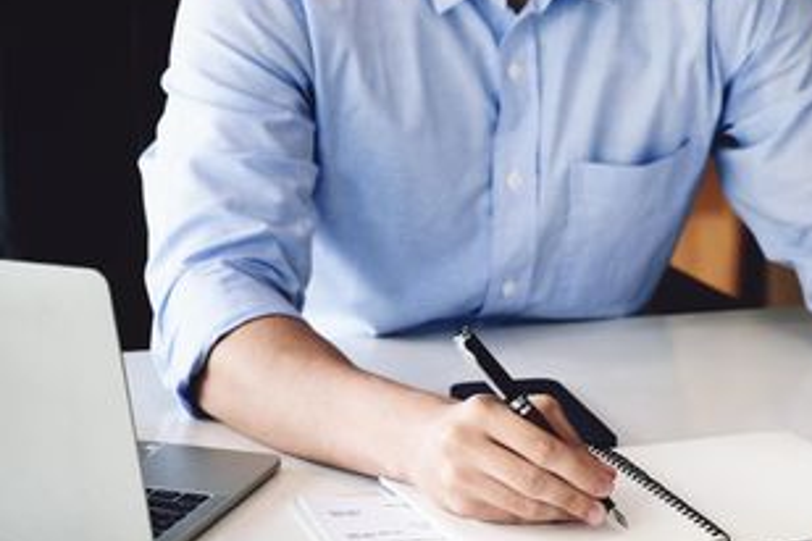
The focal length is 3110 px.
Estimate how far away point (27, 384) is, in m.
1.645
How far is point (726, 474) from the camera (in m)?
1.820
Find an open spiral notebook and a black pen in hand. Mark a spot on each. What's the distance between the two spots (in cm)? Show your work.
Open spiral notebook: at (689, 505), depth ≈ 175.9 cm
Black pen in hand: at (516, 397), depth ≈ 178.6 cm
Gap in the image plane ≈ 11.6 cm
Depth gap = 178.6 - 175.9 = 2.7 cm
Straight-line distance = sqrt(gap in the image plane^2 + depth gap^2) = sqrt(11.6^2 + 2.7^2) = 11.9 cm
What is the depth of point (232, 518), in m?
1.750
